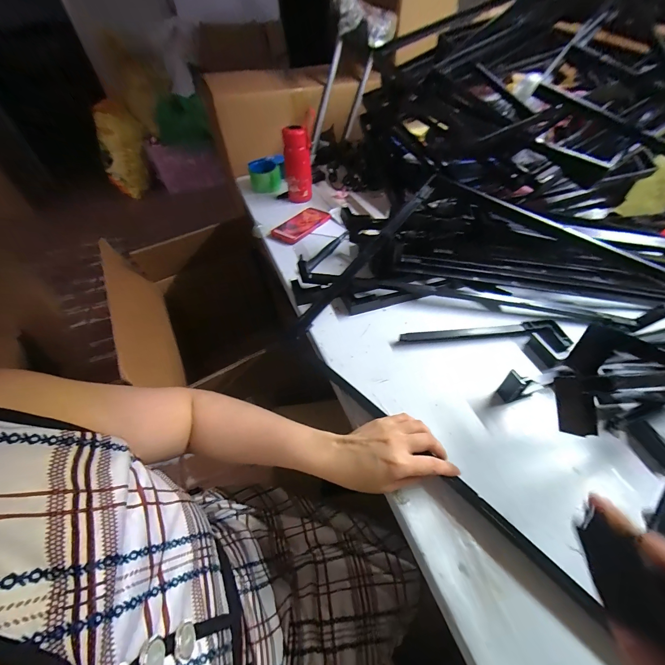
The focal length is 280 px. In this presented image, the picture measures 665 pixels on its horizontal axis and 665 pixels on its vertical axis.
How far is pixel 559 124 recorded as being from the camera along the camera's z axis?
0.62m

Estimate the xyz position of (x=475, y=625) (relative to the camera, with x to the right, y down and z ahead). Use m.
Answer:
(0.134, 0.274, 0.264)

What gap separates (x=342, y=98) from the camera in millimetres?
1010

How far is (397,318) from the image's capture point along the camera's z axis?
0.53 m

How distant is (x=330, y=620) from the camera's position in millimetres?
403

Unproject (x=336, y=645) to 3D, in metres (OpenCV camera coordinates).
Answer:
(0.006, 0.426, 0.384)

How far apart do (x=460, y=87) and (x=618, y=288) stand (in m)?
0.82

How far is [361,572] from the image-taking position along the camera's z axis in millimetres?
456

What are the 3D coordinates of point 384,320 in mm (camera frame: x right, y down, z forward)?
(97, -23, 523)

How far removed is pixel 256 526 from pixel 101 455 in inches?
13.32

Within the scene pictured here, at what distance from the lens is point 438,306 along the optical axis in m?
0.54

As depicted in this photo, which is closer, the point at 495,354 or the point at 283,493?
the point at 495,354

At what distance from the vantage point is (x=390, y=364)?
453 millimetres

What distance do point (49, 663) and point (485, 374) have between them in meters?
0.49

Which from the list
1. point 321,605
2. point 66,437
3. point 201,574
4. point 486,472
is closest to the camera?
point 66,437

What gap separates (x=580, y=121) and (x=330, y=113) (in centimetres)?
76.2

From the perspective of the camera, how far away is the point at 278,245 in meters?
0.71

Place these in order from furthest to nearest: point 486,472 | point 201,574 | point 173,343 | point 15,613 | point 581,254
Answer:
1. point 173,343
2. point 581,254
3. point 486,472
4. point 201,574
5. point 15,613

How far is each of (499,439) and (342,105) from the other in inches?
46.56

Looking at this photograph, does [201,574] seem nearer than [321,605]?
Yes

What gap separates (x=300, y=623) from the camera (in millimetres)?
393

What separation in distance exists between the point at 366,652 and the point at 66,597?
42.6 centimetres

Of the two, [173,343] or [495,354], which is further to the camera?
[173,343]
